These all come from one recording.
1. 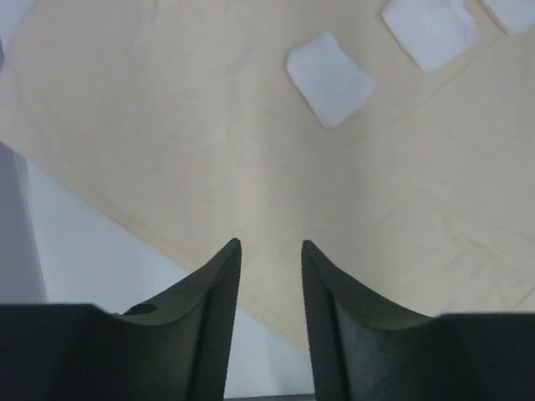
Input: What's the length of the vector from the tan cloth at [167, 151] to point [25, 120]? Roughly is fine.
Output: In the real scene, the tan cloth at [167, 151] and point [25, 120] are separated by 6 inches, point to point.
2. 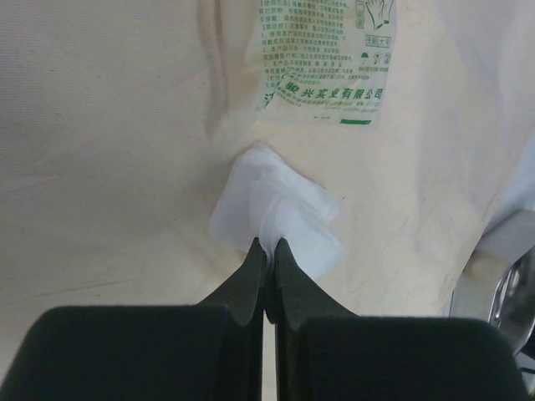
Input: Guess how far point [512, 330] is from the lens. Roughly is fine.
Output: In camera coordinates, point [512, 330] has a depth of 21 inches.
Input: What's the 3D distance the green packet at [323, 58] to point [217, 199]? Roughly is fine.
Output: The estimated distance from point [217, 199] to the green packet at [323, 58] is 3 inches.
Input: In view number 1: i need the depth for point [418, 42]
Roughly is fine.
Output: The camera sees point [418, 42] at a depth of 11 inches.
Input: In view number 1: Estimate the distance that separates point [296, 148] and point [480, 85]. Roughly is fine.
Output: The Euclidean distance from point [296, 148] to point [480, 85] measures 7 inches.
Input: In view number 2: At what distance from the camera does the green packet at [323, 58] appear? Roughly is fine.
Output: Seen from the camera, the green packet at [323, 58] lies at a depth of 5 inches.
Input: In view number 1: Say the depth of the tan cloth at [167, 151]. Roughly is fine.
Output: The camera's distance to the tan cloth at [167, 151] comes out to 12 inches.
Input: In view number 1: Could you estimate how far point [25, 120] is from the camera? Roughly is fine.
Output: As far as I can tell, point [25, 120] is 12 inches from the camera.
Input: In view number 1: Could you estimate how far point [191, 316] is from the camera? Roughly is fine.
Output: The range from the camera to point [191, 316] is 3 inches.
